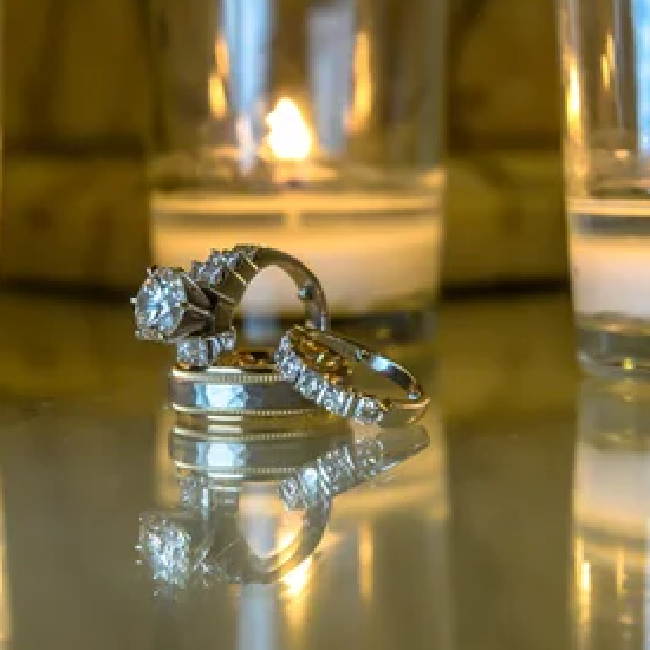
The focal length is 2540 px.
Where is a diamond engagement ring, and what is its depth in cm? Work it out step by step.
Location: (216, 301)
Endpoints: (135, 322), (313, 275)
Size in the image = √((313 − 135)² + (322 − 275)²) = 184 px
Actual size ≈ 2.5 cm
Distance = focal length × actual size / size in the image = 2540 × 2.5 / 184 = 34.5 cm
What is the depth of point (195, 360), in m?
0.34
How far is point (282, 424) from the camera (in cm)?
33.8
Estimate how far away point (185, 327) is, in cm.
34.2
